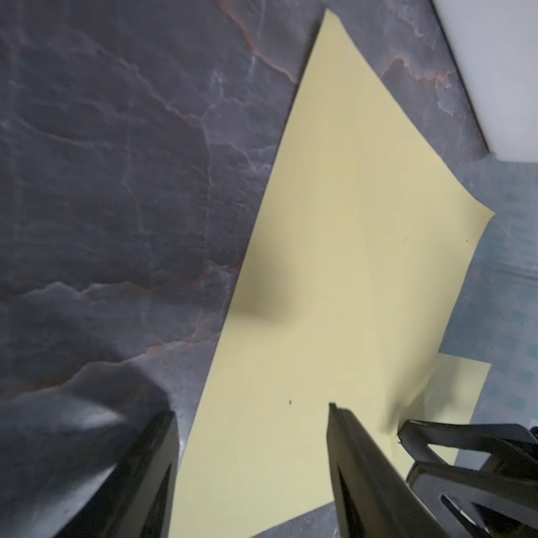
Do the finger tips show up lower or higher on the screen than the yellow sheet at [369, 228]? The finger tips are lower in the image.
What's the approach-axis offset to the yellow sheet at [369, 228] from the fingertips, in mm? 65 millimeters.
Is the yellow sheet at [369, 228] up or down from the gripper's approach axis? Go up.
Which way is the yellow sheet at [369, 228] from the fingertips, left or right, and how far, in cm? Approximately 5.5 centimeters to the right.
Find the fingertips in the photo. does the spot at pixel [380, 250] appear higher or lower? In the photo, the spot at pixel [380, 250] appears higher than the fingertips.
